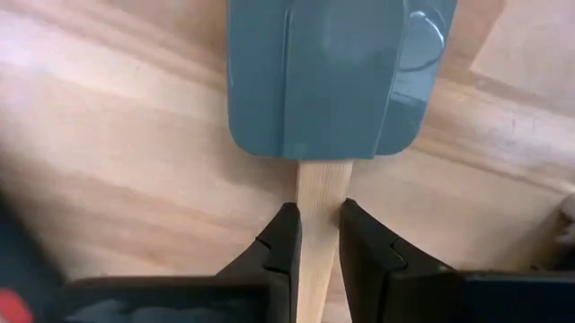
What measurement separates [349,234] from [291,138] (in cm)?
3.2

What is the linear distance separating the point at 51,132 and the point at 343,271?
4.52 inches

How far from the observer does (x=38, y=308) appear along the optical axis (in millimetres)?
115

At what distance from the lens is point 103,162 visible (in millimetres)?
111

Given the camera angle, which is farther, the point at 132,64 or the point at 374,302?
the point at 132,64

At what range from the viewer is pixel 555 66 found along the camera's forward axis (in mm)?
99

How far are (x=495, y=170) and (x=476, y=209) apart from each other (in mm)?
18

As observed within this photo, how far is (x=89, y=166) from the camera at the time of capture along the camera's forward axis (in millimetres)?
112

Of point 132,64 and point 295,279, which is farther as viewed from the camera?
point 132,64

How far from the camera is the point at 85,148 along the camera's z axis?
0.356 feet

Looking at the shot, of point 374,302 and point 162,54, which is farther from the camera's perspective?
point 162,54

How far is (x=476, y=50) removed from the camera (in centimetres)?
9.6

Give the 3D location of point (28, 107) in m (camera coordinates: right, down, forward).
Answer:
(-0.094, -0.020, 0.102)

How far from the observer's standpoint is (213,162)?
0.367 feet

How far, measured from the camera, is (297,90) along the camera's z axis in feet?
0.253

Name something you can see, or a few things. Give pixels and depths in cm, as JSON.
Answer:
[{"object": "wooden bench", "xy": [117, 171], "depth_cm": 11.3}, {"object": "grey-blue-headed spatula", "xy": [331, 76], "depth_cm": 7.6}]

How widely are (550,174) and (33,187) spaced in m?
0.207

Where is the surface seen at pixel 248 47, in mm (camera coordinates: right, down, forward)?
(-11, -29, 73)
